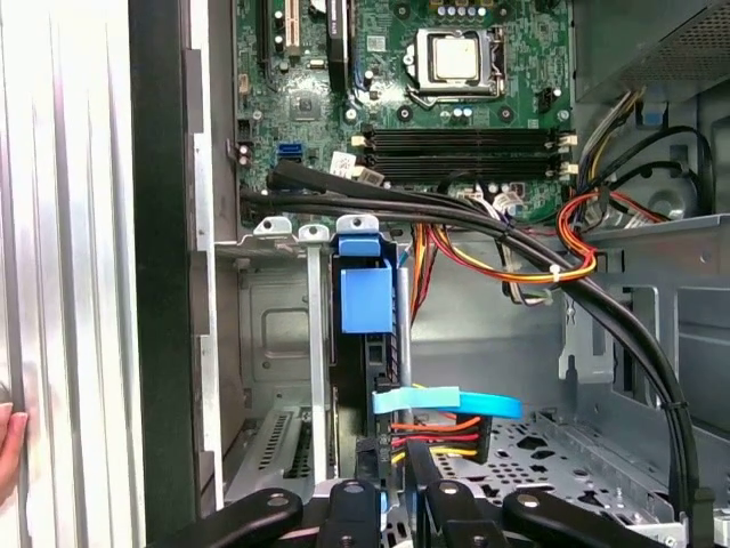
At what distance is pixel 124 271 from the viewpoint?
33.1 centimetres

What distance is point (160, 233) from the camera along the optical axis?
0.162 meters

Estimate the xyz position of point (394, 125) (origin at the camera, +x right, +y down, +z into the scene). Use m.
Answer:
(0.020, -0.112, 0.325)

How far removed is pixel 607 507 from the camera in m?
0.217

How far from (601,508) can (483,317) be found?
0.513 ft

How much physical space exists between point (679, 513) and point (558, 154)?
229mm

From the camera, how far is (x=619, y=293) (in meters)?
0.346

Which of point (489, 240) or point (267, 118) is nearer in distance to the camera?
point (267, 118)

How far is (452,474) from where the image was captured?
0.262m

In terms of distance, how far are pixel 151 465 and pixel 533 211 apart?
0.290 m

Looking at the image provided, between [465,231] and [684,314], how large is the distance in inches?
6.03

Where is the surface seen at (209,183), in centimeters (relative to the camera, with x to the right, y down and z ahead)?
(-6.0, -3.7, 17.1)

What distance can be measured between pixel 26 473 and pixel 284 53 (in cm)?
35.6

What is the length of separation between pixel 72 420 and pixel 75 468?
0.036 meters

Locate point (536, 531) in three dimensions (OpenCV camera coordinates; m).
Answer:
(0.036, 0.053, 0.095)

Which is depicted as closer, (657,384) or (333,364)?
(333,364)

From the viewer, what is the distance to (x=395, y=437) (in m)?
0.188

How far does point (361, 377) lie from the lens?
0.189 meters

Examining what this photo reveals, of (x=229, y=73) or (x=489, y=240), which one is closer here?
(x=229, y=73)

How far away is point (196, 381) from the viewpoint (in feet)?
0.549

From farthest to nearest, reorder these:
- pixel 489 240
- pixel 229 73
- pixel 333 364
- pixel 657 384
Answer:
pixel 489 240 > pixel 229 73 > pixel 657 384 > pixel 333 364

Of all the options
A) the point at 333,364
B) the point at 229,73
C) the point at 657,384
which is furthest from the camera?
the point at 229,73

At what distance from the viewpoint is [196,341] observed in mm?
168
